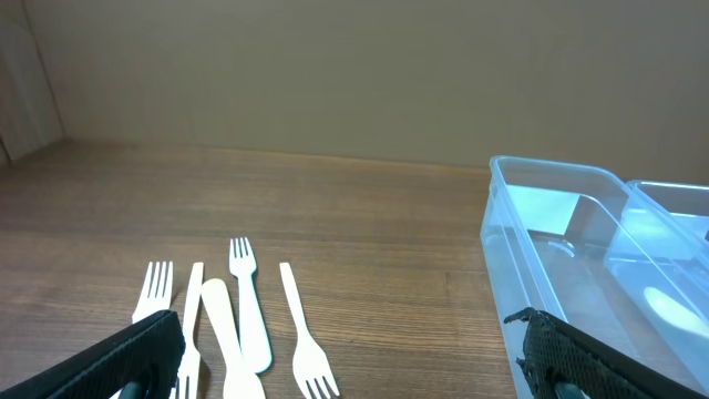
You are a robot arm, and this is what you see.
> If the next step is grabbing the white handle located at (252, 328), which way, left or right in the camera image, should the gripper head?
left
> If the container located at (592, 261) slid sideways at a constant speed, which way, right or left, would get it out of the photo later?
left
